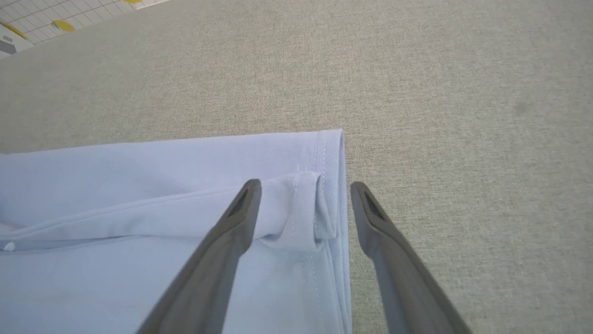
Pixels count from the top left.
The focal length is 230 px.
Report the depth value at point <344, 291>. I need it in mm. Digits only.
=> 139
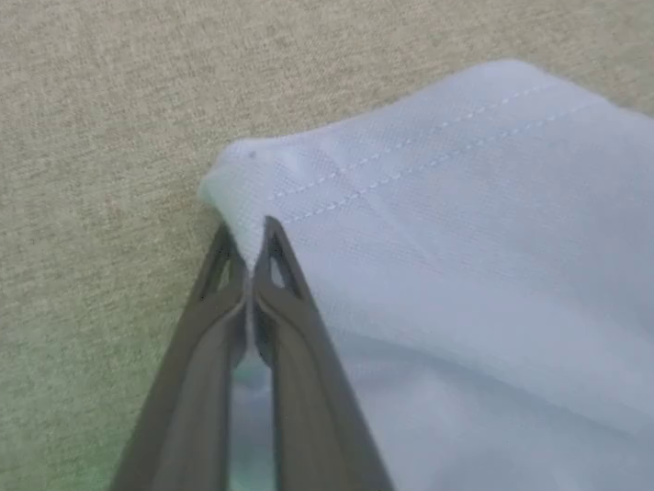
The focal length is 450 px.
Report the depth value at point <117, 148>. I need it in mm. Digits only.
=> 103
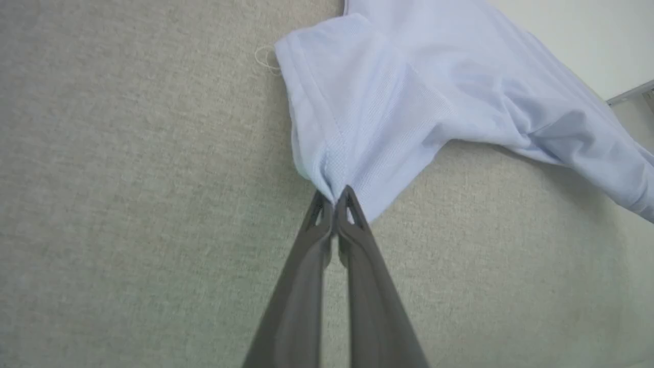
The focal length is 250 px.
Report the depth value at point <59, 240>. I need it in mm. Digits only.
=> 111
